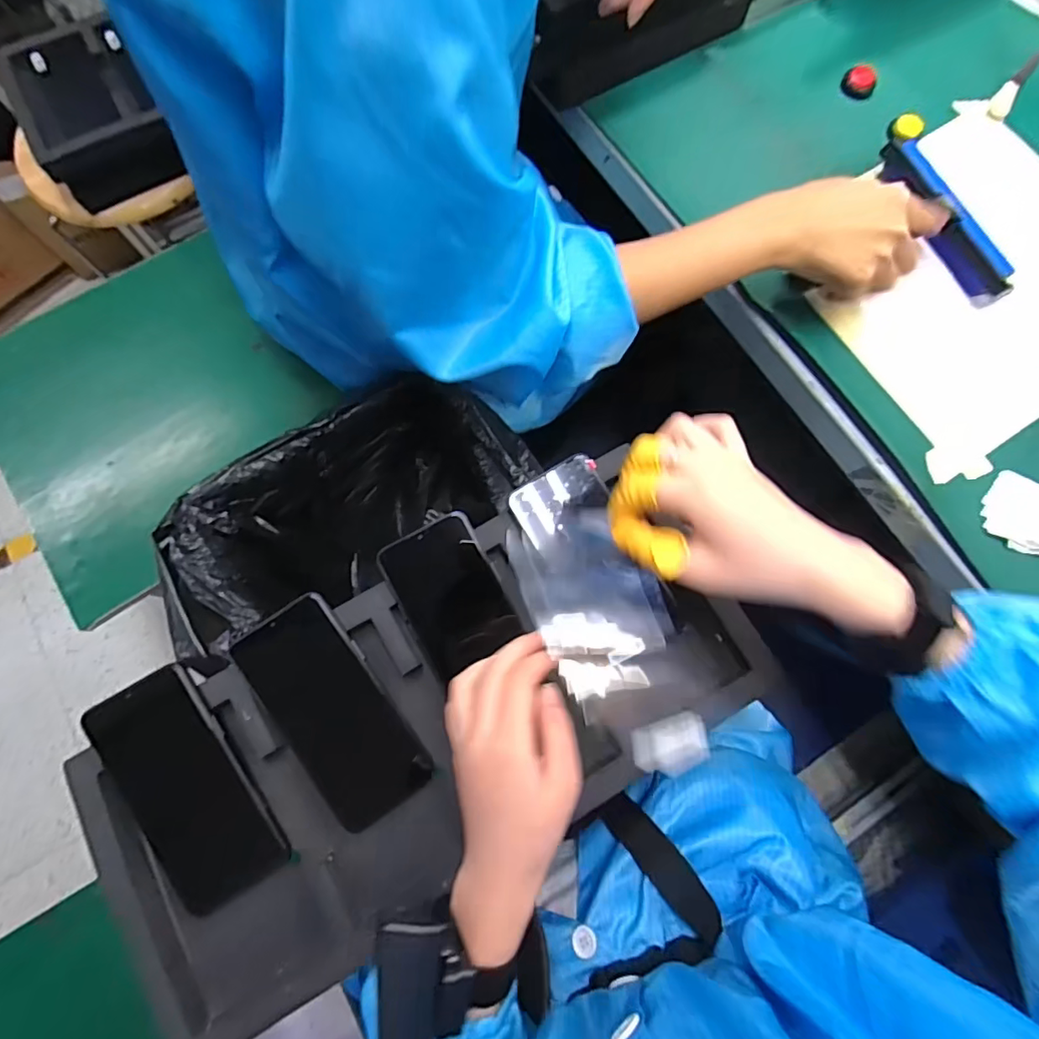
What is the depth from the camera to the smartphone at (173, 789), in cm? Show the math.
Edge pixels: (128, 686), (246, 888)
Actual span parallel to the image plane ≈ 16.7 cm
Apparent span = √((246 − 128)² + (888 − 686)²) = 234 px
Focal length ≈ 540 px
Depth = focal length × actual span / apparent span = 540 × 16.7 / 234 = 38.5 cm
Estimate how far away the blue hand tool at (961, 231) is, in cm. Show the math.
Edge pixels: (885, 145), (1002, 296)
Actual span parallel to the image plane ≈ 17.2 cm
Apparent span = √((1002 − 885)² + (296 − 145)²) = 191 px
Depth = focal length × actual span / apparent span = 540 × 17.2 / 191 = 48.6 cm
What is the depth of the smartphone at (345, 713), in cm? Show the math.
Edge pixels: (268, 618), (396, 807)
Actual span parallel to the image plane ≈ 17.0 cm
Apparent span = √((396 − 268)² + (807 − 618)²) = 228 px
Depth = focal length × actual span / apparent span = 540 × 17.0 / 228 = 40.3 cm
